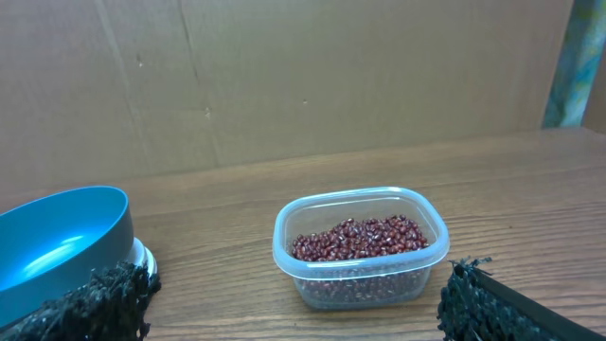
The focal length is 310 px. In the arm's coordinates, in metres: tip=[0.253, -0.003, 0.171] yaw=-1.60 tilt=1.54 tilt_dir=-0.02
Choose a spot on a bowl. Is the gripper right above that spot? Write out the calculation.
Bowl: pixel (377, 280)
Spot straight below the gripper: below the image
Error right in the image ≈ 0.049 m
Error up in the image ≈ 0.124 m
Image right, in the arm's axes = (cos(yaw), sin(yaw)) = (cos(-1.60), sin(-1.60)) = (-0.029, -1.000)
Image up, in the arm's axes = (-sin(yaw), cos(yaw)) = (1.000, -0.029)
Move = error right × image right + error up × image up = 0.049 × (-0.029, -1.000) + 0.124 × (1.000, -0.029) = (0.123, -0.053) m
Goal = tip + move = (0.253, -0.003) + (0.123, -0.053) = (0.376, -0.056) m
Distance to move = √(0.123² + (-0.053)²) = 0.134 m
Lined up (within 0.02 m)? 0.134 ≥ 0.02, so no
